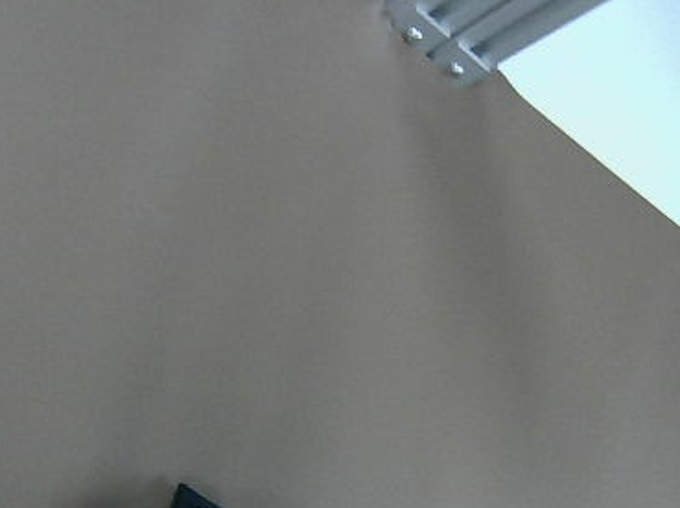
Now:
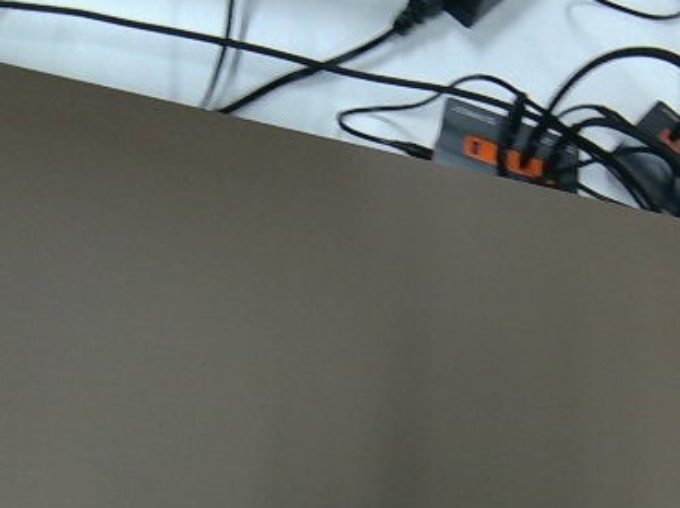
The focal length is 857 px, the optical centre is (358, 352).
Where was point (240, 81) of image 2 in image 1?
out of view
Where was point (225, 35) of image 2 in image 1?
out of view
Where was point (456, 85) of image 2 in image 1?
out of view
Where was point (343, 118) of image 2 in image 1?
out of view
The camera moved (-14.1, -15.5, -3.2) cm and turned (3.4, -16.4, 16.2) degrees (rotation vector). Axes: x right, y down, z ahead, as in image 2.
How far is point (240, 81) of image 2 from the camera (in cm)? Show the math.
Same point in image 1: out of view, so can't triangulate
Depth by eye ≈ 59.3 cm
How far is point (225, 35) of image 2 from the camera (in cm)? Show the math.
Same point in image 1: out of view, so can't triangulate
Depth by eye ≈ 60.0 cm
